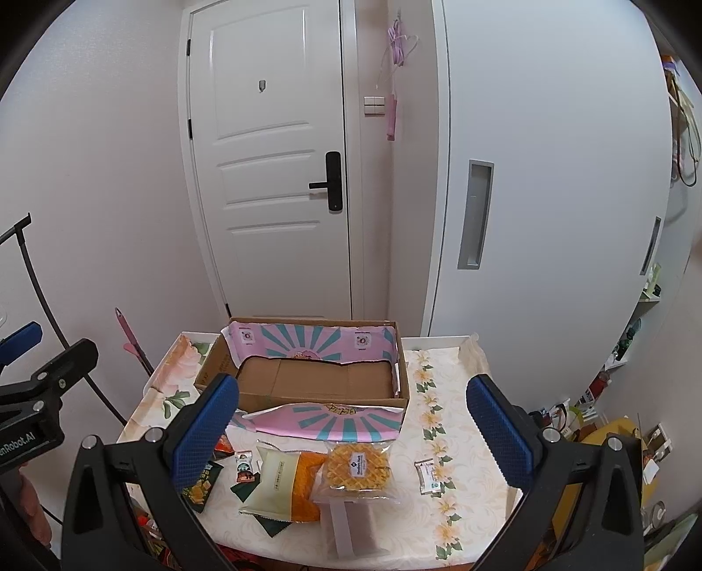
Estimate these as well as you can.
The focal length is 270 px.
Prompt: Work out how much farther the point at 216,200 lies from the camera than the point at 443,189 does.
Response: 0.773 metres

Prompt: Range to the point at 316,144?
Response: 1.024 metres

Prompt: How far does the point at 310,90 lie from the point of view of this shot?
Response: 0.882 metres

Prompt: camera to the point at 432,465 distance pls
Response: 0.324 metres

